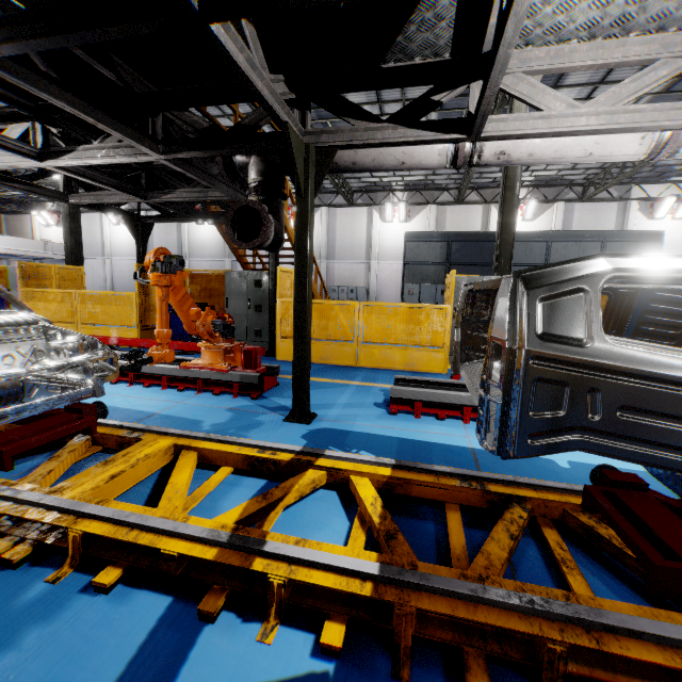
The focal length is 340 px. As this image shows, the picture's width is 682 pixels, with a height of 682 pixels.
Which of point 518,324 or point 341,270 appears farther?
point 341,270

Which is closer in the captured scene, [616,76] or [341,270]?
[616,76]

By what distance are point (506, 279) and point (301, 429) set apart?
3.32 m

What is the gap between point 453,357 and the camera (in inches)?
106

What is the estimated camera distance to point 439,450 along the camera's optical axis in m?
3.76

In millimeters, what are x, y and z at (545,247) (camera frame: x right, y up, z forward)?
(8589, 3924, 14352)

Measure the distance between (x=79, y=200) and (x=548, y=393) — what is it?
9411 millimetres

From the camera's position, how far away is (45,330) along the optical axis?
12.3 feet

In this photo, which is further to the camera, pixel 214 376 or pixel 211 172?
pixel 211 172

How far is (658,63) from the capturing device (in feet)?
10.7

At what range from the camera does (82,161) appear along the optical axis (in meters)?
4.83

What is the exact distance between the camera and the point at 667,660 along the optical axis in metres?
1.41

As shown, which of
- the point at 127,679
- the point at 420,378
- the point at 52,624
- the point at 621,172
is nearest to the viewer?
the point at 127,679

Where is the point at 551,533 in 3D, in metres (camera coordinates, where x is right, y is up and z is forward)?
(1.47, -1.34, 2.38)

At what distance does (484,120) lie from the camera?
3.34 meters

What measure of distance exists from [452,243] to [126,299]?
12.7 metres

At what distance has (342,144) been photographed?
3986 millimetres

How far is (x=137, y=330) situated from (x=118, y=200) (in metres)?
3.48

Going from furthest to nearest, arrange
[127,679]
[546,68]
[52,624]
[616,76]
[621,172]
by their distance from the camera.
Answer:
[621,172] > [616,76] > [546,68] > [52,624] > [127,679]

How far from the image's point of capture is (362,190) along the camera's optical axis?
2495 cm

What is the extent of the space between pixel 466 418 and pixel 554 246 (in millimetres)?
13062

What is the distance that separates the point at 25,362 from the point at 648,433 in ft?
16.2

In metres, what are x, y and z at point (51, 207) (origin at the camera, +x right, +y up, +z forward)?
(-26.54, 12.27, 31.28)
